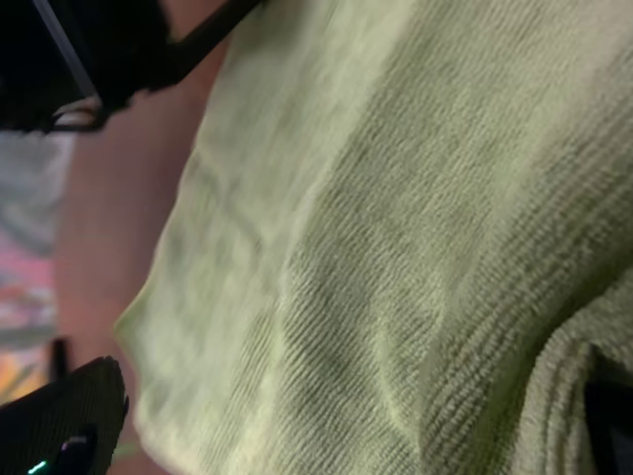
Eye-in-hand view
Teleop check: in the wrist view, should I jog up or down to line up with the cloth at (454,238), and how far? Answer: Looks like 2.3cm up.
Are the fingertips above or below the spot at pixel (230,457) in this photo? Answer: In the photo, the fingertips are above the spot at pixel (230,457).
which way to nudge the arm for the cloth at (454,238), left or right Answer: From what I can see, right.
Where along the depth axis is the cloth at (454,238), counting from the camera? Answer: 11.5cm or so.
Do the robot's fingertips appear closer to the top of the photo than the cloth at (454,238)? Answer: No.
